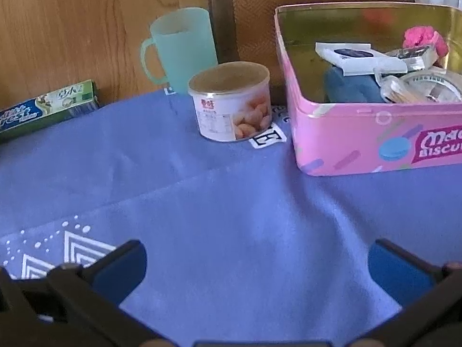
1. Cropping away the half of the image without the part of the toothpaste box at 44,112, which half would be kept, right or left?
left
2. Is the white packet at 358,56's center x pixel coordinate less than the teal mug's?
no
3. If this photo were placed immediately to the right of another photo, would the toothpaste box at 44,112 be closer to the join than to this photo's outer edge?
yes
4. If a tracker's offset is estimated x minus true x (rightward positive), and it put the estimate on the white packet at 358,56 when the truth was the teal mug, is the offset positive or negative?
positive
